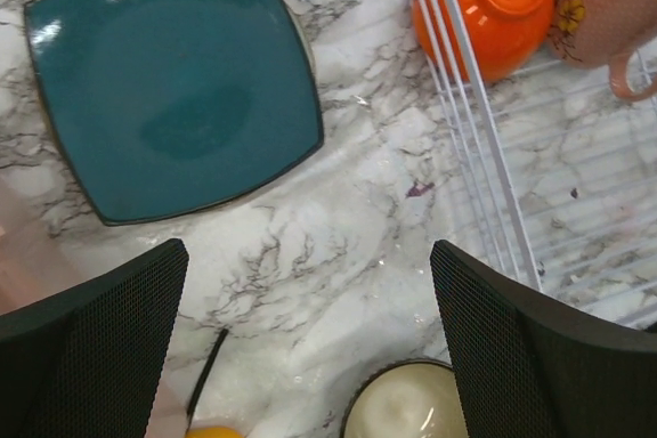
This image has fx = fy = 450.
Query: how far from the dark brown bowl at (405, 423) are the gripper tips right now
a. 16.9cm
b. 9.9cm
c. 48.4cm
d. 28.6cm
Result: d
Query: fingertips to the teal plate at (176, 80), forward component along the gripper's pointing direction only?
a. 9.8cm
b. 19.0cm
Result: b
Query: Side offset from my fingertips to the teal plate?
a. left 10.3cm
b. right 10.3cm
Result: a
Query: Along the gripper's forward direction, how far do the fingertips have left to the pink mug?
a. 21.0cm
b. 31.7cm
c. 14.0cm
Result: a
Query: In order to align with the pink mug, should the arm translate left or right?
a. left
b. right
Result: b
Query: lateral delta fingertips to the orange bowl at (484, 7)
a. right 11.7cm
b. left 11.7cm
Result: a
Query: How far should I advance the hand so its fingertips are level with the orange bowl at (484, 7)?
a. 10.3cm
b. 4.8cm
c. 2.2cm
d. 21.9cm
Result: d
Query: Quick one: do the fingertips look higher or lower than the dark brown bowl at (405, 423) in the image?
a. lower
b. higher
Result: b
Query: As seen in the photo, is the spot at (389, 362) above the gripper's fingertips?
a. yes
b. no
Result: b
